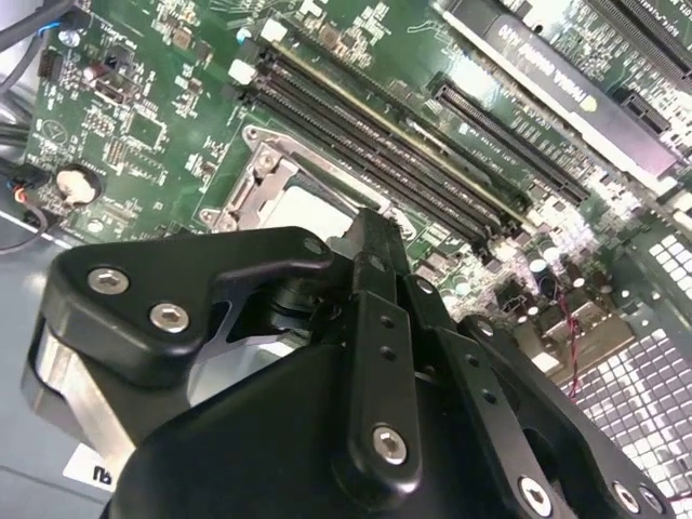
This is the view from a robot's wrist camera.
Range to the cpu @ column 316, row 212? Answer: approx. 0.222 m
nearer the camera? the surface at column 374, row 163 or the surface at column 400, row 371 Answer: the surface at column 400, row 371
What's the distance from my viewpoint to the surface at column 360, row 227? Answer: approx. 0.146 m
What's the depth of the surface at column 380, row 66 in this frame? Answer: approx. 0.186 m
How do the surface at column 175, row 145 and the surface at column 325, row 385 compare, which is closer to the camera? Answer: the surface at column 325, row 385
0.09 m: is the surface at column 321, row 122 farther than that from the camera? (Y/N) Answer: Y
